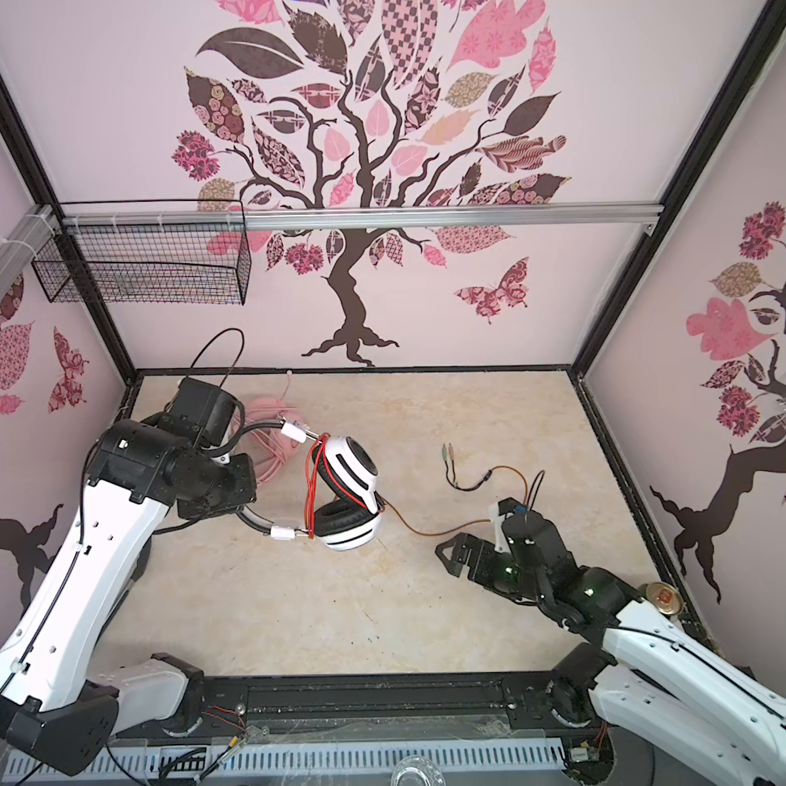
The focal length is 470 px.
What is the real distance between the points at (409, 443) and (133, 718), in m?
0.728
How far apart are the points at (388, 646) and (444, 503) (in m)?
0.317
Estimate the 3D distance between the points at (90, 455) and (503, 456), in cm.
87.7
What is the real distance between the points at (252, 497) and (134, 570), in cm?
42.8
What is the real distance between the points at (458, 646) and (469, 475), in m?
0.353
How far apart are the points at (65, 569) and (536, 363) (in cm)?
122.3
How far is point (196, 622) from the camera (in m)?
0.846
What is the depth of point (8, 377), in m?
0.819
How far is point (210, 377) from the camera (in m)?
1.242
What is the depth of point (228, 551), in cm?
93.1
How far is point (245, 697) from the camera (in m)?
0.760
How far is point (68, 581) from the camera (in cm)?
39.6
